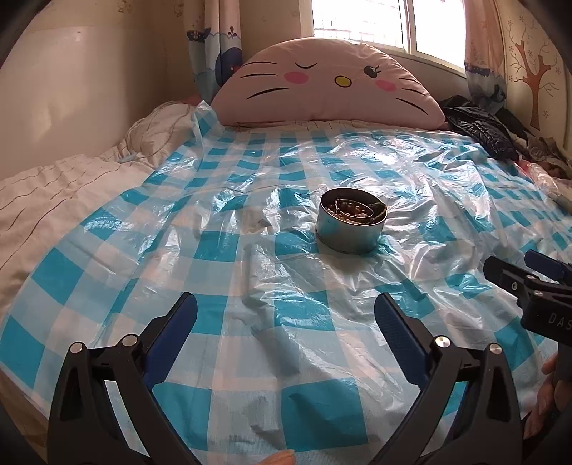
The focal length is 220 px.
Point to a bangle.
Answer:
[354,209]

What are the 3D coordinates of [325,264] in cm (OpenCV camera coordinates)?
(5.0, 3.7, 26.0)

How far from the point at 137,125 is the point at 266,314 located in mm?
836

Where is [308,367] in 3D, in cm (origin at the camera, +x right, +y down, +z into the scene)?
(1.8, 10.0, 14.2)

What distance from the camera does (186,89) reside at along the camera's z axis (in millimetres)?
938

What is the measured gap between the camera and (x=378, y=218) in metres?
0.28

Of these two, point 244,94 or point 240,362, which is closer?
point 240,362

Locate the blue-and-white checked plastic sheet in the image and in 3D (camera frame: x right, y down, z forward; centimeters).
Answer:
(229,257), at (-7.1, 3.1, 28.2)

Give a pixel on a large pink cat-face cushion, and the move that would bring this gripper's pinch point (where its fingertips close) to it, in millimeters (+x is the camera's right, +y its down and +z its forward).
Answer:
(322, 85), offset (158, -643, 623)

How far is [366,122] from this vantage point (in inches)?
31.56

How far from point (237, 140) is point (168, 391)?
0.78 m

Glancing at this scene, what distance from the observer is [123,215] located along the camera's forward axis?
281mm

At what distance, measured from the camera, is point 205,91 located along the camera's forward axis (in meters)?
0.77

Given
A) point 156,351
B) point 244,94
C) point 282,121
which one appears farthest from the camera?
point 282,121

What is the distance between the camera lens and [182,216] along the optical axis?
1.079 feet

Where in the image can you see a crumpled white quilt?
[54, 200]

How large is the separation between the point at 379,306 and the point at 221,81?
1046mm

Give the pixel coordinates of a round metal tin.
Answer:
(352, 228)

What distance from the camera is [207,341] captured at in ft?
0.58

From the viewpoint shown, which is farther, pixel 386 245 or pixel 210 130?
pixel 210 130

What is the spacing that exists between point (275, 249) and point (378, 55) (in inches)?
41.52

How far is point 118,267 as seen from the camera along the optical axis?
0.709ft
